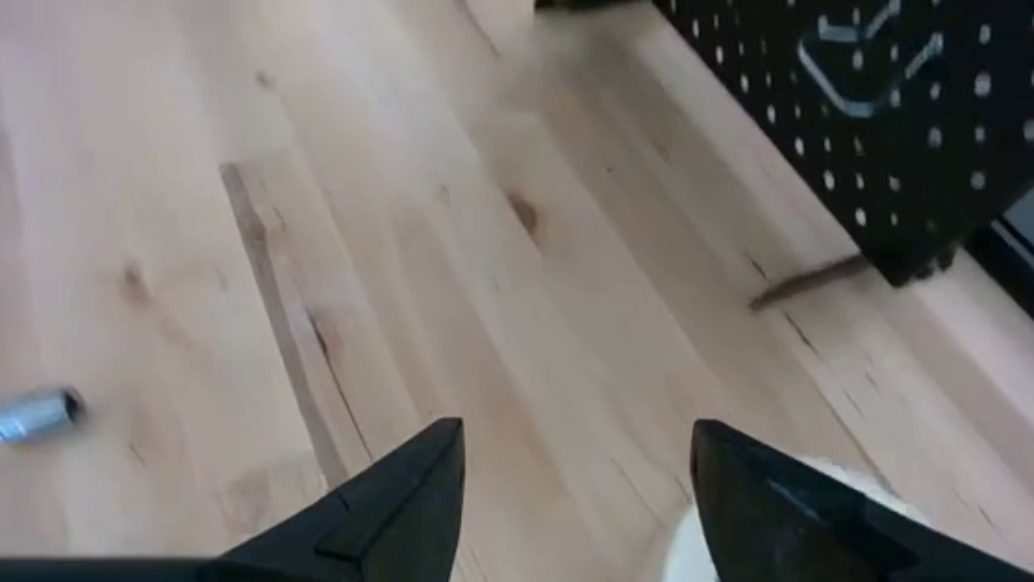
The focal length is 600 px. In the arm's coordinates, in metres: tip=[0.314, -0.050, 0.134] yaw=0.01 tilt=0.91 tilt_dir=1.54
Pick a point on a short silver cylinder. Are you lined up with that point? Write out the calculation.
Short silver cylinder: pixel (41, 414)
Spot straight below the gripper: (531, 576)
Offset right in the picture ≈ -0.190 m
Offset up in the picture ≈ 0.051 m
Picture right, in the arm's axes = (cos(yaw), sin(yaw)) = (cos(0.01), sin(0.01)) = (1.000, 0.010)
Picture up, in the arm's axes = (-sin(yaw), cos(yaw)) = (-0.010, 1.000)
Move = offset right * picture right + offset up * picture up = -0.190 * (1.000, 0.010) + 0.051 * (-0.010, 1.000) = (-0.191, 0.049) m
New position = tip + move = (0.314, -0.050) + (-0.191, 0.049) = (0.123, -0.001) m
Distance to move = sqrt((-0.191)^2 + 0.049^2) = 0.197 m
Lined up (within 0.02 m)? 0.197 >= 0.02, so no
